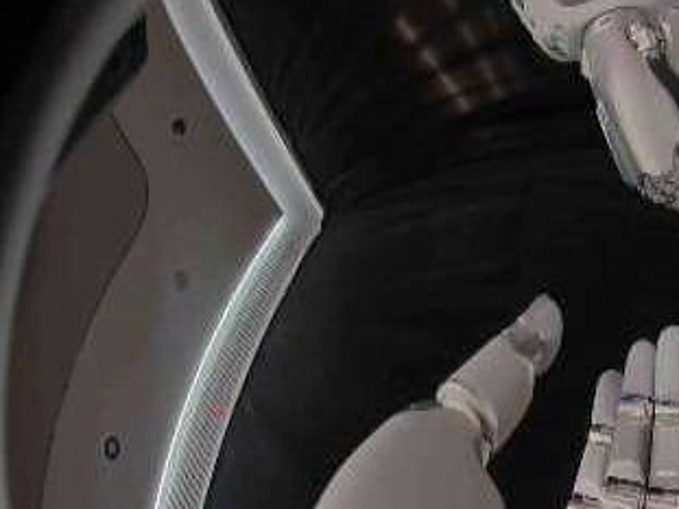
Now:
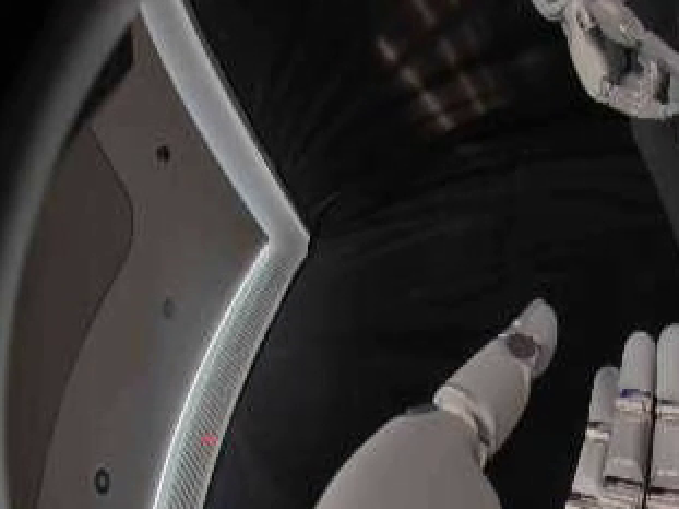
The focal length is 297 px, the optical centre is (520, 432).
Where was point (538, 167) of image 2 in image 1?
[553, 155]
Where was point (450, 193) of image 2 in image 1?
[465, 176]
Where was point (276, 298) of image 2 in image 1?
[289, 272]
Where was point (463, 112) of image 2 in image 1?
[481, 95]
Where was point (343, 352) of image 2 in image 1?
[355, 329]
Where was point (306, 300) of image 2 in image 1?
[319, 276]
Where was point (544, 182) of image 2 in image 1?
[559, 171]
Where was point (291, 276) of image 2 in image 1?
[304, 251]
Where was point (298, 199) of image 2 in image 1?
[312, 176]
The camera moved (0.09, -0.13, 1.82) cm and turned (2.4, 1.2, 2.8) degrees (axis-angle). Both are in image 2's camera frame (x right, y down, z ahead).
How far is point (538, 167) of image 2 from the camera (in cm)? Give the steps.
Match in image 1: (553, 155)
Lens distortion: too large to triangulate
Depth ≈ 99.3 cm
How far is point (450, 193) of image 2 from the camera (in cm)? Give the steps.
Match in image 1: (465, 176)
Lens distortion: too large to triangulate
Depth ≈ 109.2 cm
